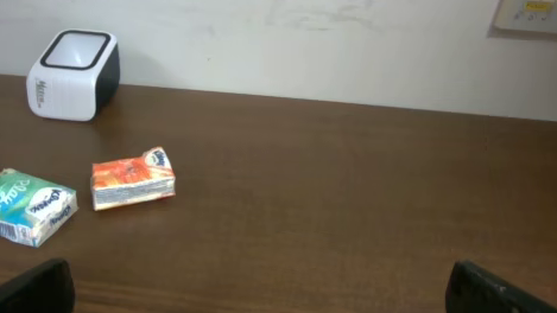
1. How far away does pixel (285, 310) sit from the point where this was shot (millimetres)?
~290 millimetres
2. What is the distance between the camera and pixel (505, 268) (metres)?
~0.353 metres
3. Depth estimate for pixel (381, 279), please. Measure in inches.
~12.8 inches
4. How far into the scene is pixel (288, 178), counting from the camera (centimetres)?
~43.5 centimetres
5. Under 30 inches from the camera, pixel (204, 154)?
yep
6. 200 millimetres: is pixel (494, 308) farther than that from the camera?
nope
